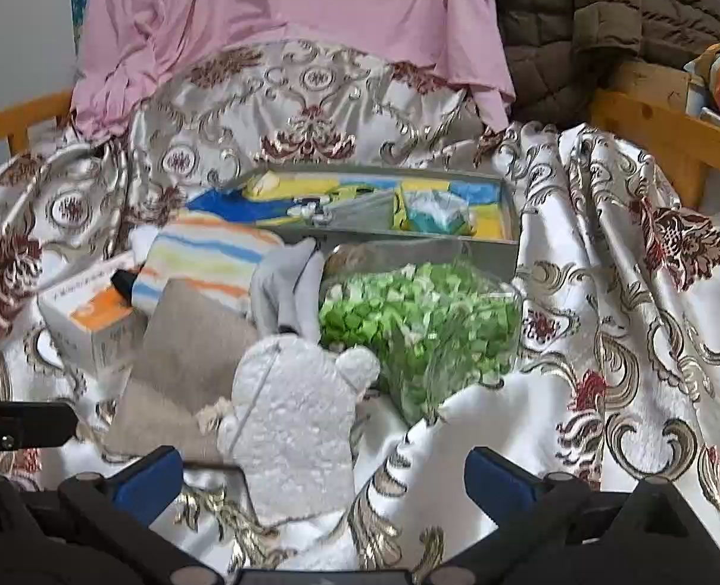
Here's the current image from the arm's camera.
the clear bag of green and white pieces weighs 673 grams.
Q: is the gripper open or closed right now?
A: the gripper is open, with its two blue-padded jaws wide apart.
Q: In terms of distance from the camera, does the spot at pixel 682,335 exceed the white fluffy mitt seen at 295,413? Return JSON.
A: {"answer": true}
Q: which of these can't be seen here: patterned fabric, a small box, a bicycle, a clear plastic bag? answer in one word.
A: bicycle
Q: Range to the pink sheet seen at 295,8 in cm? Return JSON.
A: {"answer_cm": 92}
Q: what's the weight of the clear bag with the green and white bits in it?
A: it weighs 673 grams.
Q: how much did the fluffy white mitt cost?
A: i can't tell what it cost from a photo.
